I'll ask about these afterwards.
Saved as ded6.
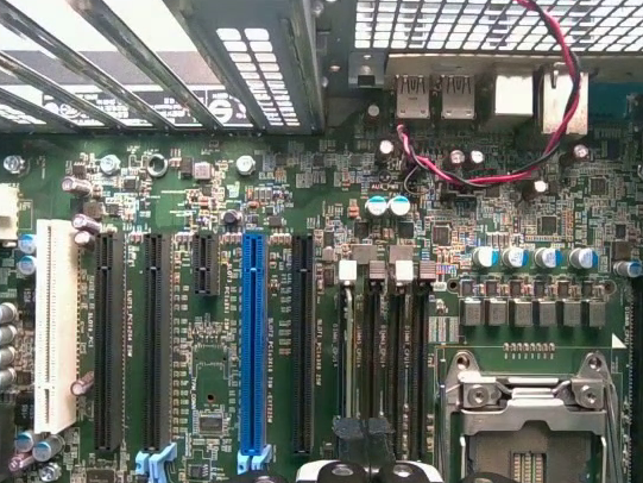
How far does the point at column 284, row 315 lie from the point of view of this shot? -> about 7.9 inches
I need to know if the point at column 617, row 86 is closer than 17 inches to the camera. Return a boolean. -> true
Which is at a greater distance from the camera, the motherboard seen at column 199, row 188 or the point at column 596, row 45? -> the motherboard seen at column 199, row 188
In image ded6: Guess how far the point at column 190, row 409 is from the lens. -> about 7.9 inches
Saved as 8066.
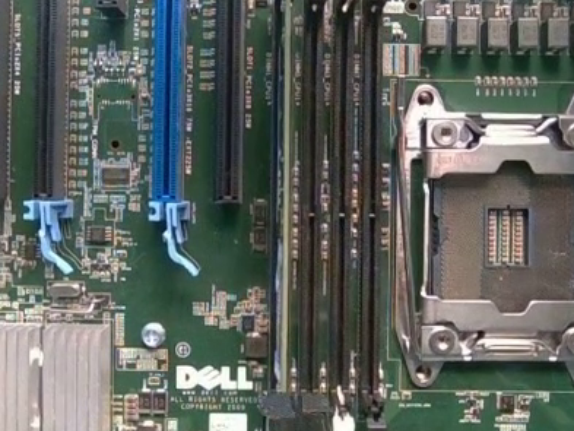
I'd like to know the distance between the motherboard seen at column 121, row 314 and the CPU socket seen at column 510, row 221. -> about 5.4 inches
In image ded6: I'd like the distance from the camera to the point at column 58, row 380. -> about 7.5 inches
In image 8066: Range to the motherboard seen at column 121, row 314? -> about 7.8 inches
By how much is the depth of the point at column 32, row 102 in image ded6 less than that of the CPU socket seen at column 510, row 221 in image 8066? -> 1.3 inches
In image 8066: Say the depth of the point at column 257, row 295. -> about 7.9 inches
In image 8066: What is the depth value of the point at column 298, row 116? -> about 7.8 inches
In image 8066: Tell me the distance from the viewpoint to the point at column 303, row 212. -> about 7.8 inches
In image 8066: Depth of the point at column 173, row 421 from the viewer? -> about 7.9 inches
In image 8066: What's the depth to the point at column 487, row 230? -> about 7.8 inches
